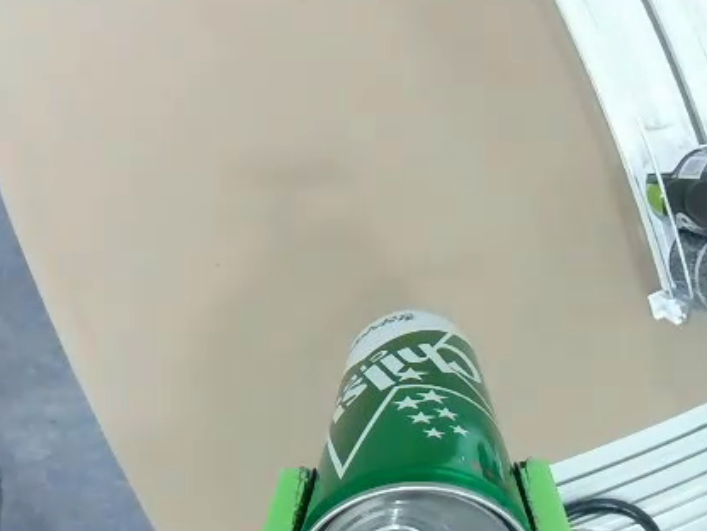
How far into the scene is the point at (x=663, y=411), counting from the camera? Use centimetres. Approximately 45.8 cm
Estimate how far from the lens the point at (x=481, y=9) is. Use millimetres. Approximately 429 mm
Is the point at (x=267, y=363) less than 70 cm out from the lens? Yes
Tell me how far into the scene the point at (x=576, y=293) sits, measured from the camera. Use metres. Approximately 0.453 m
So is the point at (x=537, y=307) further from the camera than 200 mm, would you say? Yes
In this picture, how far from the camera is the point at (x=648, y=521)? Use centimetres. Approximately 61.6 cm
